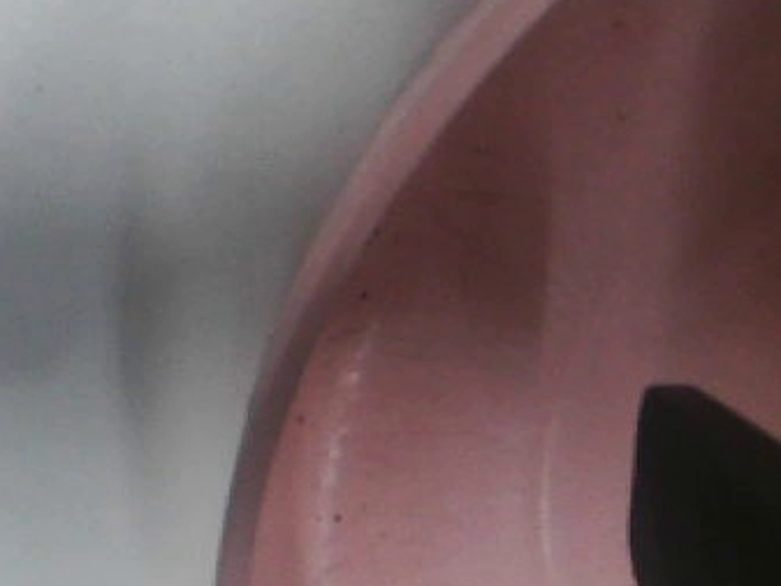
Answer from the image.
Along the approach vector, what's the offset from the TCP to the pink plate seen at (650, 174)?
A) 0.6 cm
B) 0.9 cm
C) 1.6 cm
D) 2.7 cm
D) 2.7 cm
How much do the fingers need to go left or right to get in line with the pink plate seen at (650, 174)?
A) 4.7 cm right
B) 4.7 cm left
A) 4.7 cm right
